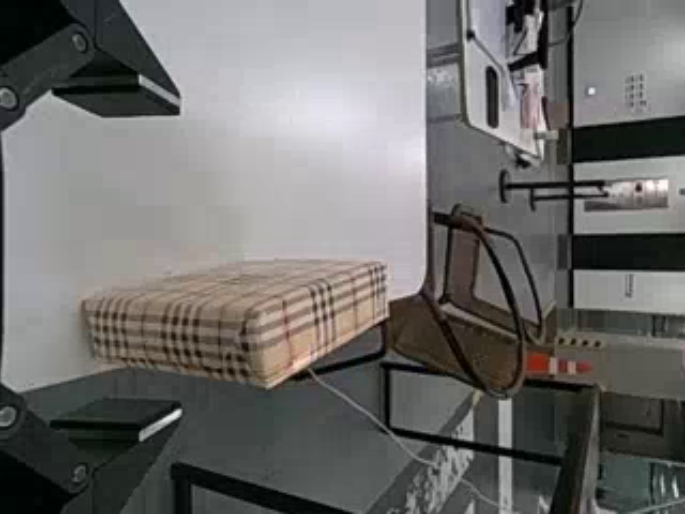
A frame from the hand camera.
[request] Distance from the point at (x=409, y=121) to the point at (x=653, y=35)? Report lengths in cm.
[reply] 1034
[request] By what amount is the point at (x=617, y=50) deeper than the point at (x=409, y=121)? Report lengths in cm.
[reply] 793
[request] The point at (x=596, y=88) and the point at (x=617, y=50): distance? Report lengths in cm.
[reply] 77
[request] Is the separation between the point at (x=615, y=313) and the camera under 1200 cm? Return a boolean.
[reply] True
